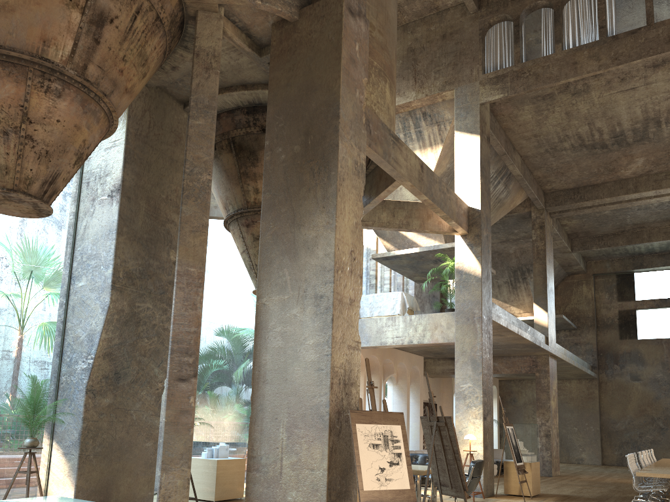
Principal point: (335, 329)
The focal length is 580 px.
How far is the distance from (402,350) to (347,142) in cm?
1261

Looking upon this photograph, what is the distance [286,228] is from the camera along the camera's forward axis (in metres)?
6.72

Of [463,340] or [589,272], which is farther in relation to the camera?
[589,272]

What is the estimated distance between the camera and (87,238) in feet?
27.7

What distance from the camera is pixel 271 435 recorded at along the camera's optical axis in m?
6.36

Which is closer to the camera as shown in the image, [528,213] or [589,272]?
[528,213]

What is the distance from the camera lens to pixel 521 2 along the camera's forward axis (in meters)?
13.1

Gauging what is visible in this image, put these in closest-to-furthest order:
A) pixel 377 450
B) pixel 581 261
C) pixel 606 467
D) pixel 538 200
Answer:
pixel 377 450
pixel 538 200
pixel 606 467
pixel 581 261

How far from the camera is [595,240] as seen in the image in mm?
23530

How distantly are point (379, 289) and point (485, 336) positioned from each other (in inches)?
1810

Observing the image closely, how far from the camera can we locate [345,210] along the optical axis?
6.53 meters

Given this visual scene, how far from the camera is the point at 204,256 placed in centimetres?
658

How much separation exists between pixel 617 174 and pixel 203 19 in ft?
49.3

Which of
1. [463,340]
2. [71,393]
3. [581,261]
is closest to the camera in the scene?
[71,393]

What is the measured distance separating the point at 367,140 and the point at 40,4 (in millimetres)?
4761

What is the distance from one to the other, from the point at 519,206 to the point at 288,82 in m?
14.6

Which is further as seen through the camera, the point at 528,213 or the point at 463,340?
the point at 528,213

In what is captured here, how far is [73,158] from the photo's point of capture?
6462mm

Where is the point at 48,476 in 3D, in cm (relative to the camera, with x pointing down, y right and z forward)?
(206, -401, 804)

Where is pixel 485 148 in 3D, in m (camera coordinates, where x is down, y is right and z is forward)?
(-4.19, 3.51, 13.39)

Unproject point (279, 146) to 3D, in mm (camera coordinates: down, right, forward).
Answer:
(-2222, -680, 6991)

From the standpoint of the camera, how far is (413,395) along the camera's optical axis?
65.3ft

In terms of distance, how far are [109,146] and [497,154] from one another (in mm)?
11644
